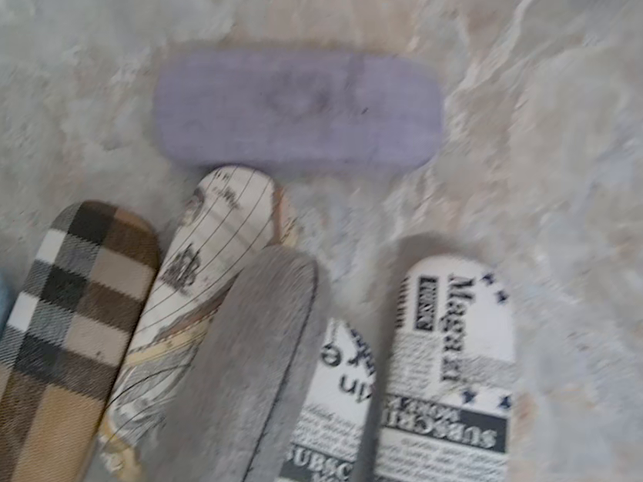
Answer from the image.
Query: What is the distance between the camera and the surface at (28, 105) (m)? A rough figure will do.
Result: 0.30
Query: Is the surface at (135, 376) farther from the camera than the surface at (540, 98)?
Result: no
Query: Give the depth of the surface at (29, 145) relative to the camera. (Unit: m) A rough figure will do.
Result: 0.29
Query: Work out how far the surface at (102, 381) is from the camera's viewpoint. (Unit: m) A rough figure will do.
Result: 0.24
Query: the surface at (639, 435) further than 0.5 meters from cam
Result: no
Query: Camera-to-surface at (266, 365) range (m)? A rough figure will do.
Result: 0.20
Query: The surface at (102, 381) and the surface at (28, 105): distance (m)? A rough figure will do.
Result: 0.17
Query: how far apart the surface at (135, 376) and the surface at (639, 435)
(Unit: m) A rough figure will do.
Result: 0.27
